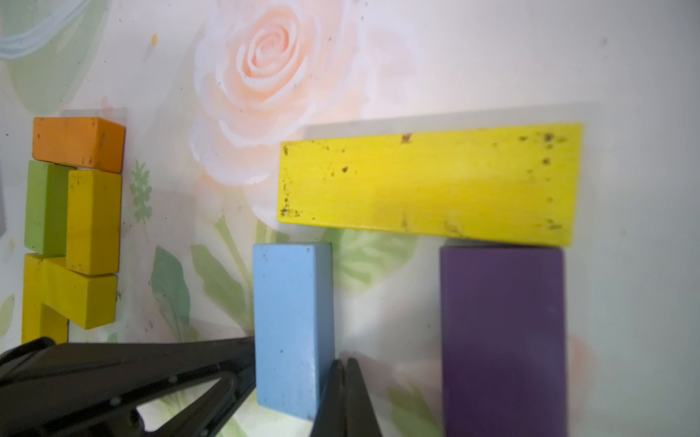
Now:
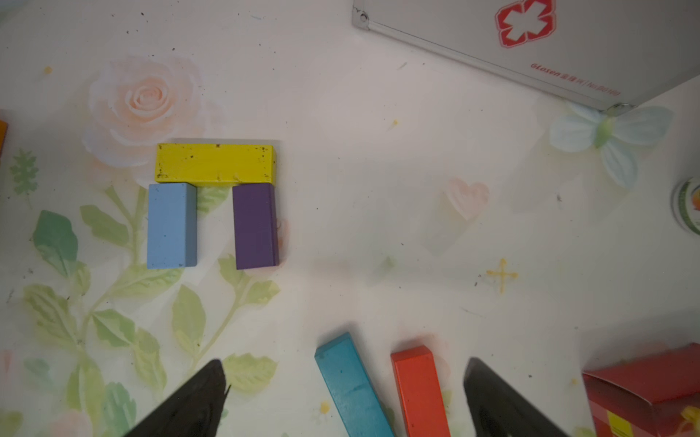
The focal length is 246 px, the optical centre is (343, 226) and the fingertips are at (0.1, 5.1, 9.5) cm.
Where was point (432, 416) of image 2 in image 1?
out of view
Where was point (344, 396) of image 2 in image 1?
out of view
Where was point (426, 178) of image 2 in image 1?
out of view
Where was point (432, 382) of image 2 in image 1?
out of view
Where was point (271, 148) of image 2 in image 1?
[576, 136]
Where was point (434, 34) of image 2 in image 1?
out of view
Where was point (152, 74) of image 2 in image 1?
[273, 2]
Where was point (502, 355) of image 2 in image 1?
out of view
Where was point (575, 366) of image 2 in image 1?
out of view
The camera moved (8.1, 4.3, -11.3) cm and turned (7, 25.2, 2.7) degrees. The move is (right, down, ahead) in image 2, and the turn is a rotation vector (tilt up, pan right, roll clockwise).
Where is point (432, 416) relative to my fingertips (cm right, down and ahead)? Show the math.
Match in image 1: out of view, so can't triangulate
Depth by eye ≈ 17.8 cm
Right of the camera ≈ 6.5 cm
Down from the camera ≈ 12.9 cm
From the fingertips = (right, down, depth) - fingertips = (6.5, 12.9, 17.8) - (0.1, 5.1, 9.5) = (6.4, 7.8, 8.3) cm
If I closed now, would that point be between the fingertips? no
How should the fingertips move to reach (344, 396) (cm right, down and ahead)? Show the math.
Match in image 1: out of view, so can't triangulate
Depth by eye ≈ 17.6 cm
Right of the camera ≈ 0.1 cm
Down from the camera ≈ 11.3 cm
From the fingertips = (right, down, depth) - fingertips = (0.1, 11.3, 17.6) - (0.1, 5.1, 9.5) = (0.0, 6.2, 8.1) cm
If I closed now, would that point be between the fingertips? no
